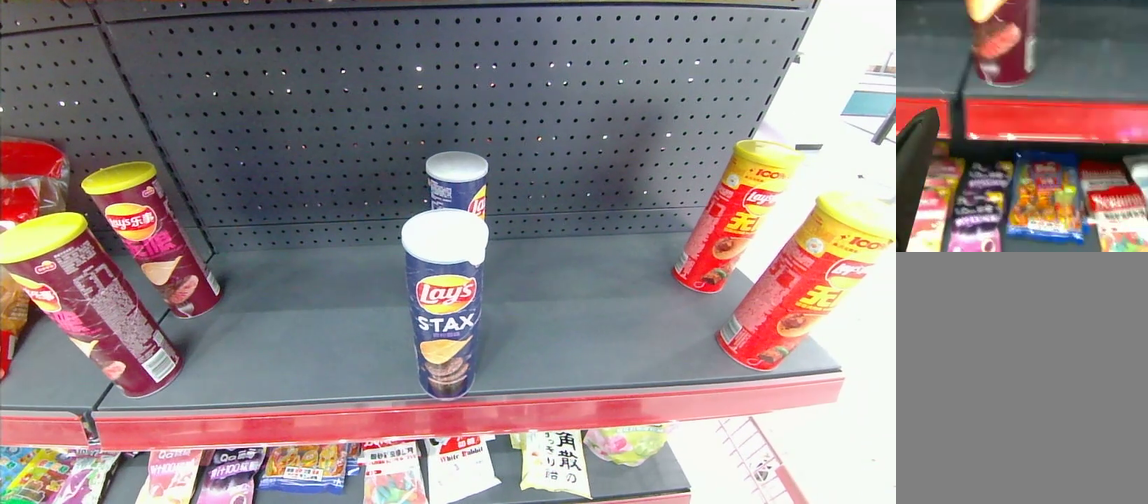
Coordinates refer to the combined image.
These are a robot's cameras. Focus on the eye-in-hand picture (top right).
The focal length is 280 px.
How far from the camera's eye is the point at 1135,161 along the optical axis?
27.40 inches

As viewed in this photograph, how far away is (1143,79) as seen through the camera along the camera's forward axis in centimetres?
30.8

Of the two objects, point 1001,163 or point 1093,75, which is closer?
point 1093,75

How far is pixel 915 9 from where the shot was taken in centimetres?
45.6

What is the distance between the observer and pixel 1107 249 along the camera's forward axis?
56.7 cm

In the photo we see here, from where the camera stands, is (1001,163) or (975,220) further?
(1001,163)

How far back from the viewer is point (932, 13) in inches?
17.40

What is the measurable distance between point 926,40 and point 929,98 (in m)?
0.13

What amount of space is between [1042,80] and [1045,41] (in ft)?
0.34

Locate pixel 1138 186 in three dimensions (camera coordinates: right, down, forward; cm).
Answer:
(27.3, 14.4, 64.3)

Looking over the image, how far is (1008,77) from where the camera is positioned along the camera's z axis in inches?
11.19

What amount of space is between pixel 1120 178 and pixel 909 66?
549 millimetres

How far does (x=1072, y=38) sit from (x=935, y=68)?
0.636 feet

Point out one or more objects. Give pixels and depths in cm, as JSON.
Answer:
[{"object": "maroon can", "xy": [1002, 29], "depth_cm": 25.4}]

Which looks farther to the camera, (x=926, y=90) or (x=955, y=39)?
(x=955, y=39)

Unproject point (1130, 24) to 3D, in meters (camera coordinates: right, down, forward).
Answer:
(0.173, -0.162, 0.438)

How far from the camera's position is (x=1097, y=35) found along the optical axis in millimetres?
402

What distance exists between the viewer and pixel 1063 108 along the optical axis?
0.27 metres
